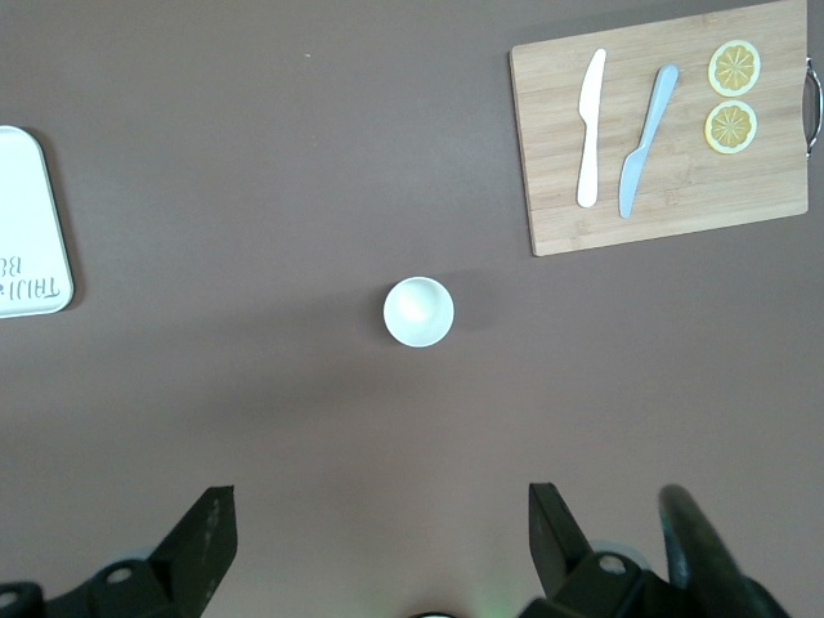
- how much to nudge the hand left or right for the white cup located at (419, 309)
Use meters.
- 0.020 m to the right
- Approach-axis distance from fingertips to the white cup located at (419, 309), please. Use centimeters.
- about 44.1 cm
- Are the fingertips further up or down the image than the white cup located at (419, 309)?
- down
